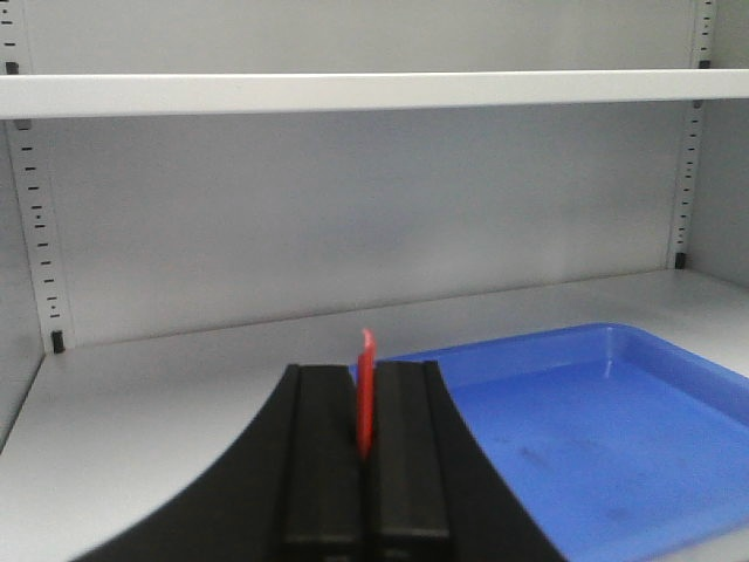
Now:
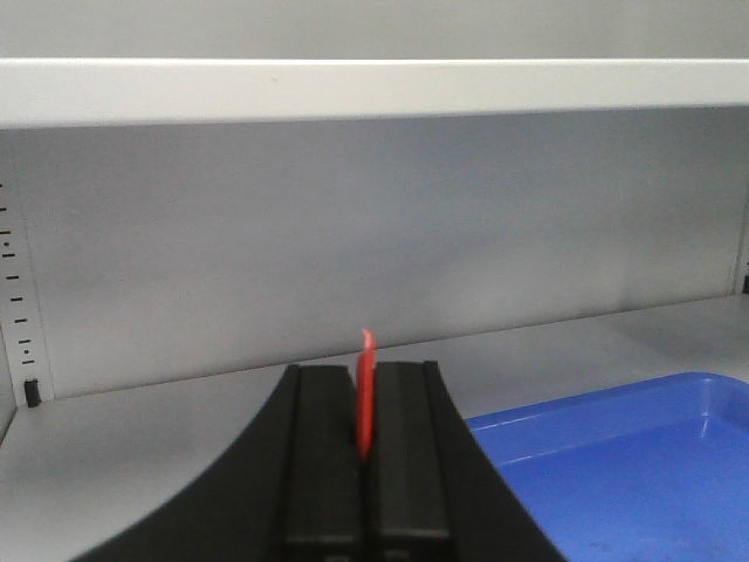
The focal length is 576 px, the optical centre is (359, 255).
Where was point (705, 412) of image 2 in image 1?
[608, 355]
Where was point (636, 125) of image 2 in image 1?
[573, 120]
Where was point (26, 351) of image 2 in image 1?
[53, 307]
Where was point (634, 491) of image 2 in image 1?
[538, 406]
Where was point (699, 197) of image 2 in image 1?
[631, 183]
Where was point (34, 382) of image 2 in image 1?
[59, 333]
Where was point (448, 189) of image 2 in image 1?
[409, 174]
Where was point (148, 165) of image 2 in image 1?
[154, 153]
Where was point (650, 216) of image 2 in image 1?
[587, 199]
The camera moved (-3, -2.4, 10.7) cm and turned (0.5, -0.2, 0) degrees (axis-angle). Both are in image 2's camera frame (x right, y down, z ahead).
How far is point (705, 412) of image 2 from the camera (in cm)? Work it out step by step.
Match in image 1: (608, 355)
Lens distortion: small
Without the rotation = (608, 355) rotated by (-0.5, 0.2, 0) degrees = (611, 360)
Parallax in x = 611 - 705 = -94 px
Pixels from centre = 611 - 359 = 252 px
Depth = (focal length * move right - pixels from centre * move ahead) / parallax = (576 * (-3) - 252 * 10.7) / (-94) = (-1728 - 2696.4) / (-94) = -4424.4 / (-94) = 47.1 cm
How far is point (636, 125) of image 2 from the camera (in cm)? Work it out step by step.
Match in image 1: (573, 120)
Lens distortion: small
Without the rotation = (573, 120) rotated by (-0.5, 0.2, 0) degrees = (575, 125)
Parallax in x = 575 - 636 = -61 px
Pixels from centre = 575 - 359 = 216 px
Depth = (focal length * move right - pixels from centre * move ahead) / parallax = (576 * (-3) - 216 * 10.7) / (-61) = (-1728 - 2311.2) / (-61) = -4039.2 / (-61) = 66.2 cm
